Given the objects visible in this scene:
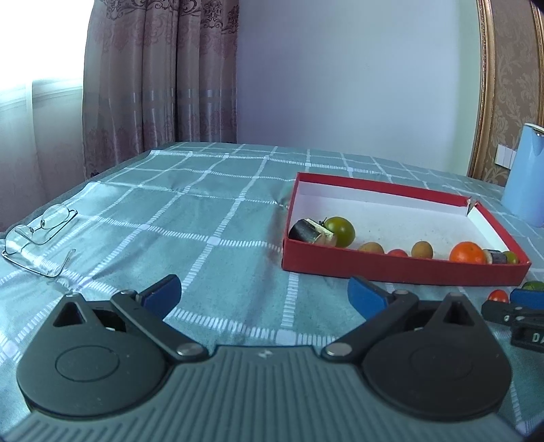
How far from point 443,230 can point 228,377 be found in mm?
363

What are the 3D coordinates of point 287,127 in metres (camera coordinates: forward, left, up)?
(1.232, -0.112, 0.446)

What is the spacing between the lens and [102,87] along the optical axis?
2.116 feet

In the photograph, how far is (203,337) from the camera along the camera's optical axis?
0.153m

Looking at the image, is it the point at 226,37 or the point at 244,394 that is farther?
the point at 226,37

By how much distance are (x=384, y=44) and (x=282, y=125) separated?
67.0cm

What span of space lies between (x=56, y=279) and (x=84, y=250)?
0.054 m

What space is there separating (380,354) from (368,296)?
0.058 meters

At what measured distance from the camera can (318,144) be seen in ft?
3.944

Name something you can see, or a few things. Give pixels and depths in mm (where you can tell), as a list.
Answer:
- shallow red box (401,269): 199 mm
- checked teal tablecloth (190,221): 296 mm
- red tomato (497,296)

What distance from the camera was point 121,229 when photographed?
267 mm

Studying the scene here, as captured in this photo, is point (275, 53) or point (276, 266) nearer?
point (276, 266)

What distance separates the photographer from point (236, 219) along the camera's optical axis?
305 millimetres

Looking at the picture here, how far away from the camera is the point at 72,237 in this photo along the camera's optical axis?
0.241 metres

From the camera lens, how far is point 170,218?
0.299 metres

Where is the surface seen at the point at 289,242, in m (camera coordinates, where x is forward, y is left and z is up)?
(0.209, -0.020, -0.023)

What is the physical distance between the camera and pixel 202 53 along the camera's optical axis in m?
1.005

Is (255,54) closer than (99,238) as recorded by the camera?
No
